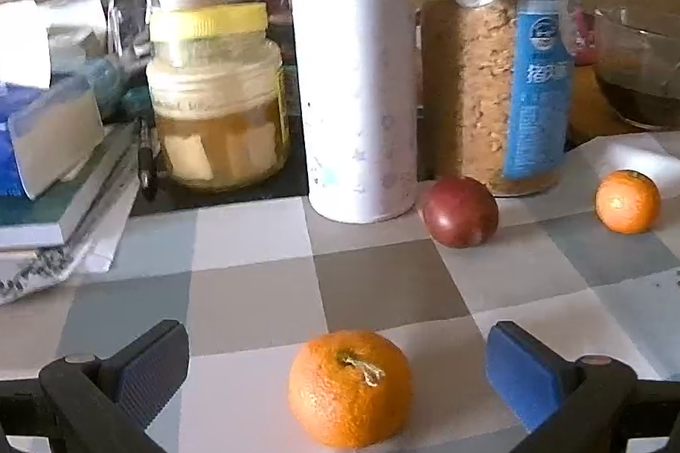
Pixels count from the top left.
| width (the yellow-lidded jar) | 3.2 inches. |
| the yellow-lidded jar longest dimension | 4.5 inches. |
